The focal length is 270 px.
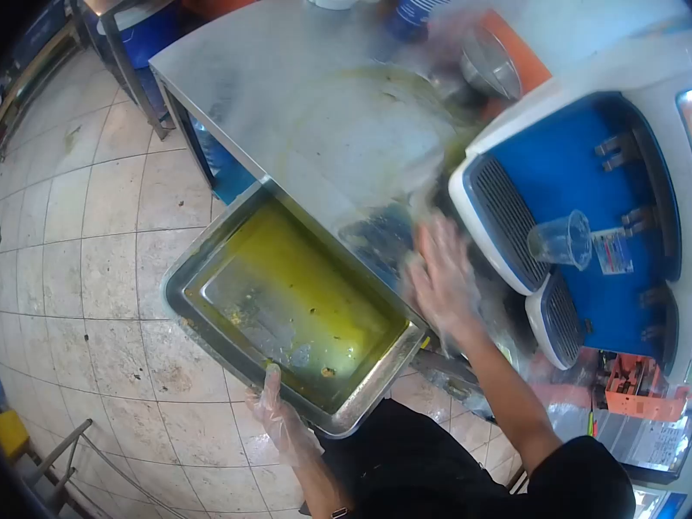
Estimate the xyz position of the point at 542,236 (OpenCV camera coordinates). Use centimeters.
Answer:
(33.9, -4.1, 36.8)

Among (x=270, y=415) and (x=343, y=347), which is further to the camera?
(x=343, y=347)

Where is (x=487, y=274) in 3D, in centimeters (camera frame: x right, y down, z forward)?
(26.9, 2.8, 45.5)

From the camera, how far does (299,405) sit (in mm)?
386

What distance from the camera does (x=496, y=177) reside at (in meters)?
0.357

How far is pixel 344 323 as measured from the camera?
0.442m

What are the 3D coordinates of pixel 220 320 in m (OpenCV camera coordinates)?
(-0.194, 0.092, 0.369)

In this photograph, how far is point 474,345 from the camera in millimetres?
338

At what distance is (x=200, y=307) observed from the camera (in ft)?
1.181

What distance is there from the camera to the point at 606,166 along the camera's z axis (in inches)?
7.53

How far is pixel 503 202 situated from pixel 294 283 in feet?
1.175

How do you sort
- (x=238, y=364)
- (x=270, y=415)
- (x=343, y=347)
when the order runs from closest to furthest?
1. (x=270, y=415)
2. (x=238, y=364)
3. (x=343, y=347)

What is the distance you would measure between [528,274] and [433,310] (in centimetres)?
18.5

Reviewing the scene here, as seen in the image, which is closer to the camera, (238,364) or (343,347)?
(238,364)

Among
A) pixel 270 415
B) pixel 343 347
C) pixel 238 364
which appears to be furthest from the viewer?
pixel 343 347

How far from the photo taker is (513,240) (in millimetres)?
359

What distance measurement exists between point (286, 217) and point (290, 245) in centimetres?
4.6

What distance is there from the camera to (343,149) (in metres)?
0.383

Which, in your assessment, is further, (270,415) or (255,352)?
(255,352)

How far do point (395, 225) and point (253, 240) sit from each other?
22.2 centimetres

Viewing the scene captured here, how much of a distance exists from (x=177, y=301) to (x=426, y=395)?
4.323 ft

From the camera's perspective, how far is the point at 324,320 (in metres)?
0.432

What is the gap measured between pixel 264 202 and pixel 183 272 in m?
0.171
